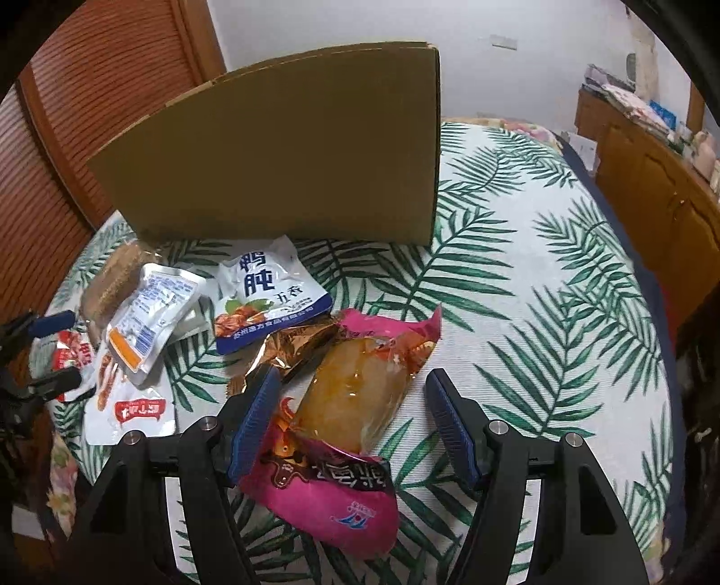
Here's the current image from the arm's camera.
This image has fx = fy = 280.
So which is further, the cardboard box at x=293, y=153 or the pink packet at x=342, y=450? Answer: cardboard box
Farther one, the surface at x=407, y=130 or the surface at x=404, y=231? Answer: surface at x=404, y=231
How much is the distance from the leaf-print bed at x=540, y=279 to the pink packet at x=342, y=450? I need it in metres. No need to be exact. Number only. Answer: 0.16
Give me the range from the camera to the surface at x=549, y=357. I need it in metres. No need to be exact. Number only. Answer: 0.12
